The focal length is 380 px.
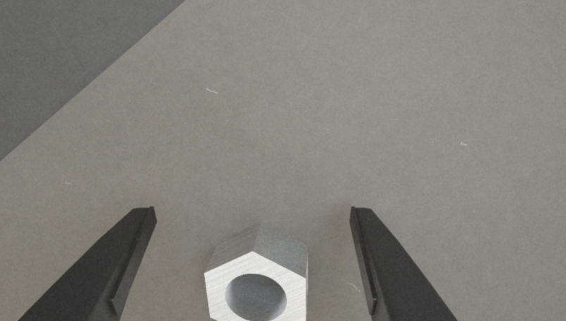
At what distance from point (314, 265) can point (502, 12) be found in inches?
4.54

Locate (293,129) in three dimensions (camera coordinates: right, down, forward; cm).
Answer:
(0.4, -1.2, 13.9)

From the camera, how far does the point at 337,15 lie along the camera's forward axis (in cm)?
12.2

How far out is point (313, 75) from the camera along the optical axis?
0.13m

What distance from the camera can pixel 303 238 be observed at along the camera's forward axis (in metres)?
0.16

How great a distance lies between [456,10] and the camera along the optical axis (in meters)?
0.12

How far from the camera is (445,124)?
132 millimetres

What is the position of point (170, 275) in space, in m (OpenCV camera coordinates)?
(-0.051, 0.052, 0.173)

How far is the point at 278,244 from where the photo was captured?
5.85 inches

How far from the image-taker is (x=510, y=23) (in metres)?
0.12

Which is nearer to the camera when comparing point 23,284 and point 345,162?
point 345,162

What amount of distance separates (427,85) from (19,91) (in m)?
0.15

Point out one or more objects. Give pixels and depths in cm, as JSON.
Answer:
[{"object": "nut", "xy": [253, 298], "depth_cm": 16.2}]

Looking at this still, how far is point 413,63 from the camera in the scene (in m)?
0.12

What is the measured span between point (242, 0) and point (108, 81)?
5.8 centimetres

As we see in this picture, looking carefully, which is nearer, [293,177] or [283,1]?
[283,1]

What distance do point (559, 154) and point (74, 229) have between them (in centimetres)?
19.6

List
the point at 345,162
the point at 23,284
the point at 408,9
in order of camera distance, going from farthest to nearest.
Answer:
1. the point at 23,284
2. the point at 345,162
3. the point at 408,9
